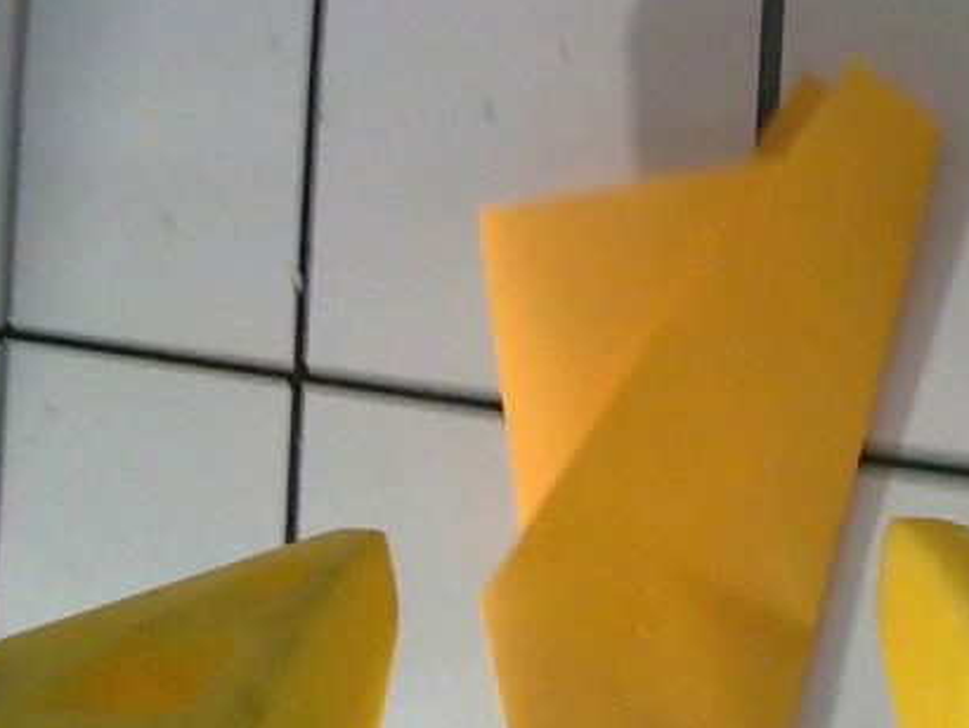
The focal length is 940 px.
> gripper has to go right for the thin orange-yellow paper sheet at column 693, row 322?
yes
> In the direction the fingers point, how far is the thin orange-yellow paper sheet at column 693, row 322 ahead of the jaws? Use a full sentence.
For the fingertips to be even with the thin orange-yellow paper sheet at column 693, row 322, the arm must advance 5.8cm.
